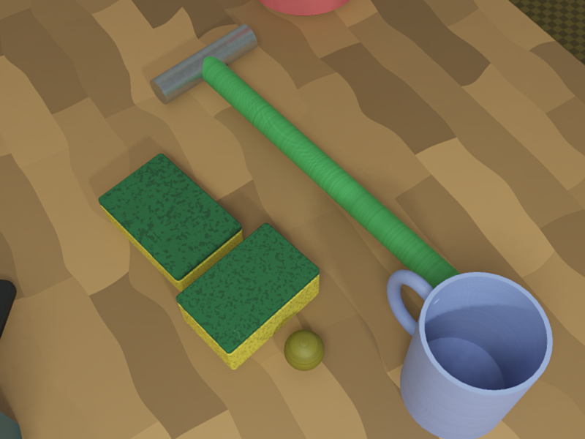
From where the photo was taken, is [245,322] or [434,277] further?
[434,277]

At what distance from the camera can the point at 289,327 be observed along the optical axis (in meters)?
0.53

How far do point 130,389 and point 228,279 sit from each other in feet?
0.36

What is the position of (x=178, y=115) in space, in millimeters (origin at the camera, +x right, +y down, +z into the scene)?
(-107, -98, 645)

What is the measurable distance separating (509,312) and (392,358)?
0.340 ft

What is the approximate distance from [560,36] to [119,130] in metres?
1.67

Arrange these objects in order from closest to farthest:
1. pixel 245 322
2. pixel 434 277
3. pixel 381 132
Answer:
pixel 245 322
pixel 434 277
pixel 381 132

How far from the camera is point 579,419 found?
489mm

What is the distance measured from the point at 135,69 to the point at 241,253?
262 mm

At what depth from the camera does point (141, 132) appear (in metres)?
0.64

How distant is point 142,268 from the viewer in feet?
1.84

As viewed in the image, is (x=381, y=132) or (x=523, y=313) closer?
(x=523, y=313)

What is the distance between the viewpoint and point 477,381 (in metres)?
0.50

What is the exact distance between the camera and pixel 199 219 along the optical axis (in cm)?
55.2

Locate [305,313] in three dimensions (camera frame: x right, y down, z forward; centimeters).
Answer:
(1.0, 7.4, 53.7)

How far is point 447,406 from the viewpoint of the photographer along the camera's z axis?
42.9 cm

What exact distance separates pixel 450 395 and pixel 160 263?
0.24m

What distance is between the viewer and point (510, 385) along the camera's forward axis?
0.48 metres

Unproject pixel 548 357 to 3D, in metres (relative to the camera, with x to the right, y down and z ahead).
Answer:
(0.151, 0.081, 0.403)

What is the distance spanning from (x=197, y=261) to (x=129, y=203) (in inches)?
3.20

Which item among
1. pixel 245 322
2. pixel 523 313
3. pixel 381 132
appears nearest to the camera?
pixel 523 313

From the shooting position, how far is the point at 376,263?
558 millimetres
